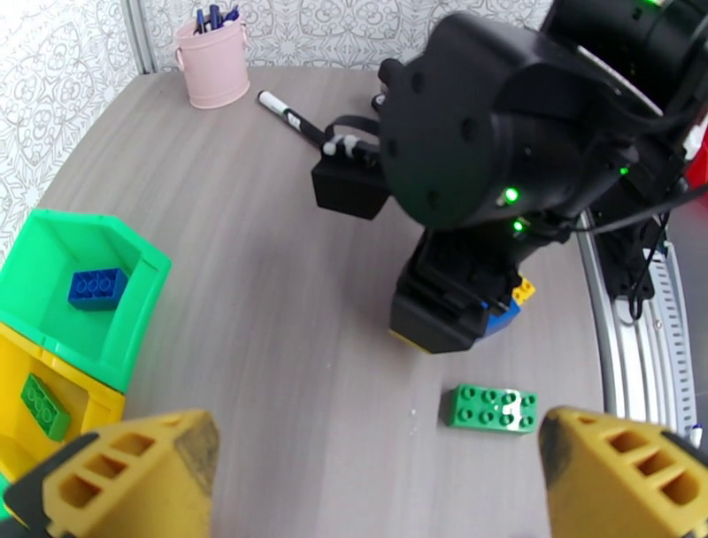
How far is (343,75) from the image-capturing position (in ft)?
1.607

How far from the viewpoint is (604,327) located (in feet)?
0.971

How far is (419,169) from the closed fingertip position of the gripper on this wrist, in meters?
0.084

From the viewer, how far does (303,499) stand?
212 mm

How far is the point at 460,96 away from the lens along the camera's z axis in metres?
0.095

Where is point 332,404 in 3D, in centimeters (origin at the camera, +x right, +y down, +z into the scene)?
(-2.8, 10.6, 25.2)

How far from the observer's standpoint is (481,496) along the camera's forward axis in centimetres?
21.5

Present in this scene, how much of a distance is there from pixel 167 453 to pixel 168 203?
1.130ft

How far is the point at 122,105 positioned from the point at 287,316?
19.13 inches

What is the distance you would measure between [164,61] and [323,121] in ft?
1.432

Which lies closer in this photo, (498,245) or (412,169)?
(412,169)

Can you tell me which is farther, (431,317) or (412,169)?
(431,317)

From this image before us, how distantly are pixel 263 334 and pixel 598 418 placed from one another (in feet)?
0.820

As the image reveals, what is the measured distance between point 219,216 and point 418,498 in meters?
0.303

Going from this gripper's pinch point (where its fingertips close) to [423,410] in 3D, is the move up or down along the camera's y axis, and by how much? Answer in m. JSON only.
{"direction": "down", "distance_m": 0.063}

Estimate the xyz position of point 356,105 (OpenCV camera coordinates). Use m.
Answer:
(-0.018, -0.194, 0.446)

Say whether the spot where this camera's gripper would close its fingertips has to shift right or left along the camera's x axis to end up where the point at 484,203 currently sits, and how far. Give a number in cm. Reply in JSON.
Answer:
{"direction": "right", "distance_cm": 3.0}

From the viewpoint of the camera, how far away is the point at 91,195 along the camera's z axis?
1.157 feet

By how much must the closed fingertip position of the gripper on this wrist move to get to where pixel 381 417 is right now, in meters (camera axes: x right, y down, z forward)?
(0.006, 0.066, 0.159)

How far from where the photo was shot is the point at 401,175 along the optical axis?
0.129m

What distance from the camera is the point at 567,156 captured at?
0.107 metres

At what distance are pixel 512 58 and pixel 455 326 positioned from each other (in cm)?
16.9

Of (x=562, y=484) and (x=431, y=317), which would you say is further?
(x=431, y=317)

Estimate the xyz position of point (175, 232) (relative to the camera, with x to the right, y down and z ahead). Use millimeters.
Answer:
(-192, -25, 327)

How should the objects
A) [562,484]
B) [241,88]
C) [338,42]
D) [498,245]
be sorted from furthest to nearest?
[338,42] > [241,88] > [498,245] > [562,484]

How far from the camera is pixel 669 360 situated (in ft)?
0.894

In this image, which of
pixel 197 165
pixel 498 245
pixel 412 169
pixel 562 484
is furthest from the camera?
pixel 197 165
